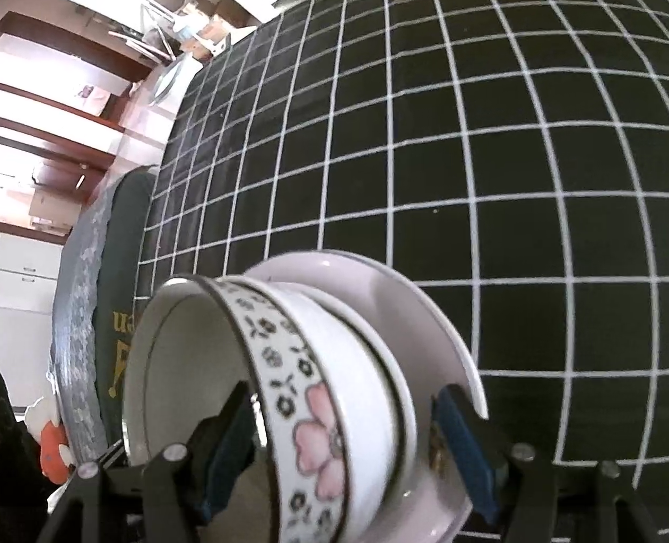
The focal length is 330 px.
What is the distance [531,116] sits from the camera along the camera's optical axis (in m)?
0.167

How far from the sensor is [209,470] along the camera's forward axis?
2.68 inches

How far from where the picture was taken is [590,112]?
143mm

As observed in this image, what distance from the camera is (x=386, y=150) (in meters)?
0.221

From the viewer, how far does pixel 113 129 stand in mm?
2277

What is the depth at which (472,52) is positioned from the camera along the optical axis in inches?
7.77

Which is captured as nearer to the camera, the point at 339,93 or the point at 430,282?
the point at 430,282

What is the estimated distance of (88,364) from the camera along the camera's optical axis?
1.744 ft

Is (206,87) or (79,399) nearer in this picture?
(206,87)

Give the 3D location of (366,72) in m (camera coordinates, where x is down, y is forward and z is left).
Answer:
(-0.178, 0.249, -0.026)

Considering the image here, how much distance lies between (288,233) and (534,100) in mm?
210

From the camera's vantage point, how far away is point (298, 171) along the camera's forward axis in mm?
264

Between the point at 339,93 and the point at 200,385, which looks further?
the point at 339,93

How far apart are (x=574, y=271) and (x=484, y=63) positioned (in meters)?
0.168

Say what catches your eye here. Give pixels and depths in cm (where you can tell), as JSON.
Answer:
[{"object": "plate", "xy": [431, 314], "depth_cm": 13.1}, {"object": "top bowl", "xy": [326, 413]}]

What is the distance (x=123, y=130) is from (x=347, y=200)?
10.491 ft

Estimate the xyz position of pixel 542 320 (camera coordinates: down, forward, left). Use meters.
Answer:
(0.024, 0.146, -0.111)

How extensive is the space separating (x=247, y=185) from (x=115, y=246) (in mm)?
498
